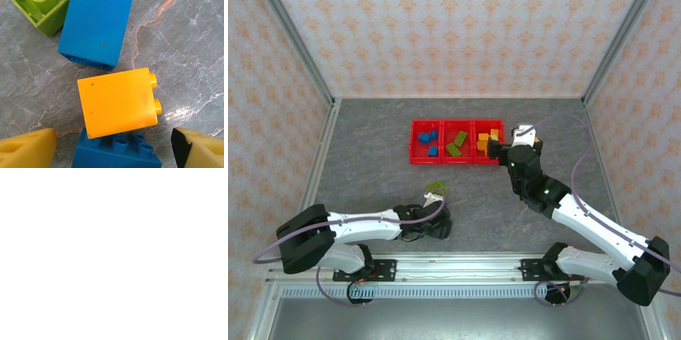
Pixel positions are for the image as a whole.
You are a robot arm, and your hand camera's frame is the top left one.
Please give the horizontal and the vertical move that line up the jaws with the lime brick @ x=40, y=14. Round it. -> 2 inches to the left and 3 inches up
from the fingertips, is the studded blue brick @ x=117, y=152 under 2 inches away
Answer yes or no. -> yes
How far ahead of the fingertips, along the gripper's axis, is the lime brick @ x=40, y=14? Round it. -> ~1 inch
